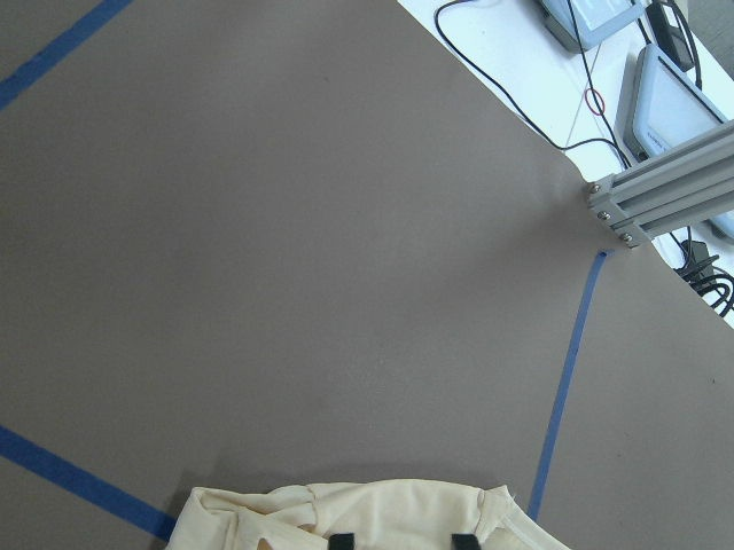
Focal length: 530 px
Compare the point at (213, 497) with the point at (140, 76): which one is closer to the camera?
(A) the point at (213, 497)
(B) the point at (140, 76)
A
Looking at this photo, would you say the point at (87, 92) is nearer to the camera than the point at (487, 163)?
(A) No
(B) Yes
B
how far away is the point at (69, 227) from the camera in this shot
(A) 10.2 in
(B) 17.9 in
A
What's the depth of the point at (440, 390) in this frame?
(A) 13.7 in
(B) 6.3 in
A
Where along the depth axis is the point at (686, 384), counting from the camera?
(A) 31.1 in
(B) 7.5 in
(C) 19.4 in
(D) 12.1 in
C
